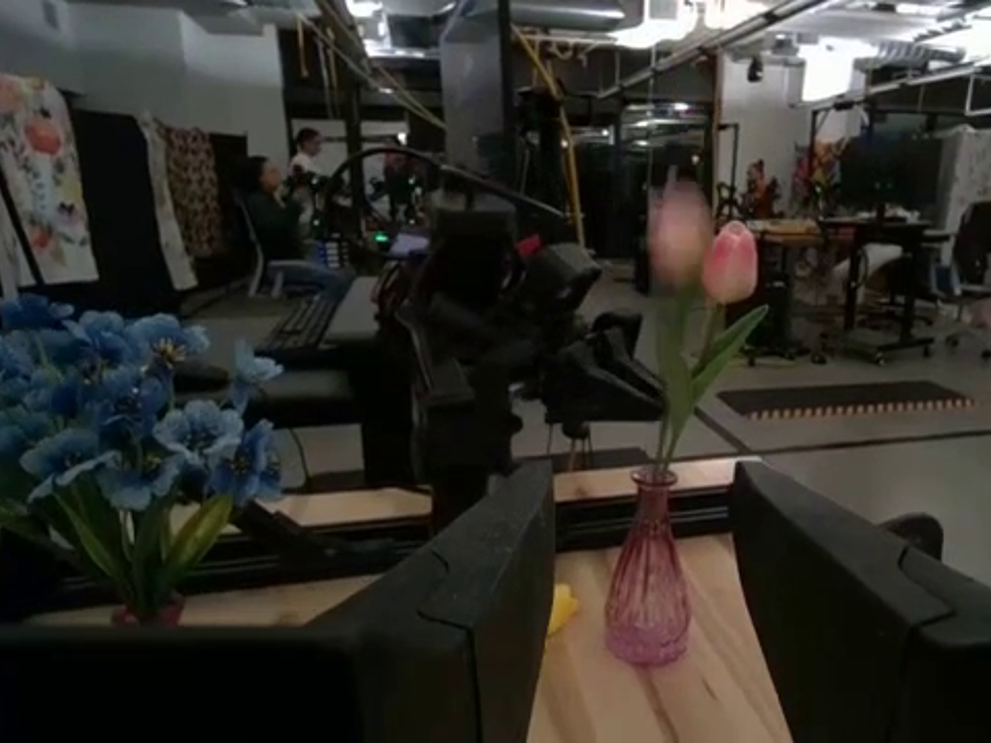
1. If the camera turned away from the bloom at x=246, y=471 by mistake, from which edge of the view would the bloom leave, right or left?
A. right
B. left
B
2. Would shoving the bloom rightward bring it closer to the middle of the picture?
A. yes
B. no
A
